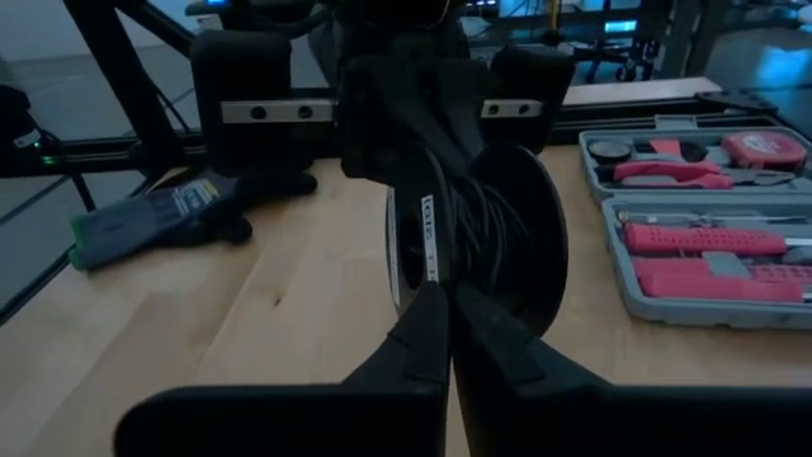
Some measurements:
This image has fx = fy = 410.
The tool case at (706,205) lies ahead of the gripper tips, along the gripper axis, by 23 centimetres.
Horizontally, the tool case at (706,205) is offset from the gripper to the right.
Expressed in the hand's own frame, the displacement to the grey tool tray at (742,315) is 20 centimetres right, 8 centimetres down and 13 centimetres forward.
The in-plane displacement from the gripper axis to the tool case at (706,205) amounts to 23 centimetres right and 4 centimetres down.
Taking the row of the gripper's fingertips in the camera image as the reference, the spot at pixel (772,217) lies above it.
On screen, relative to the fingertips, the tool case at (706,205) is higher.
